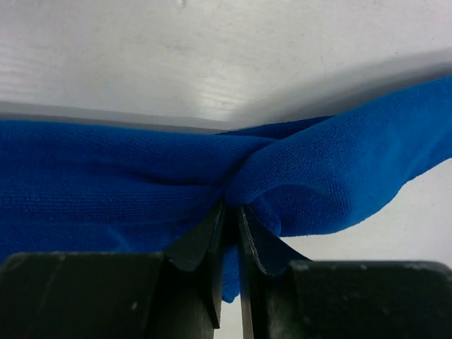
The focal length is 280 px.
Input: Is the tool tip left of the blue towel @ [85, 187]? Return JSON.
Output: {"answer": false}
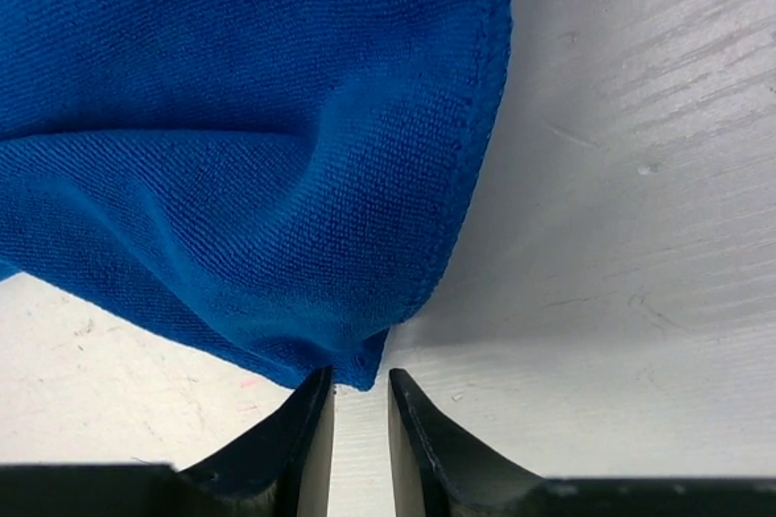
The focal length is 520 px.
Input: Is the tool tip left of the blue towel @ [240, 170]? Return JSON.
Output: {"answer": false}
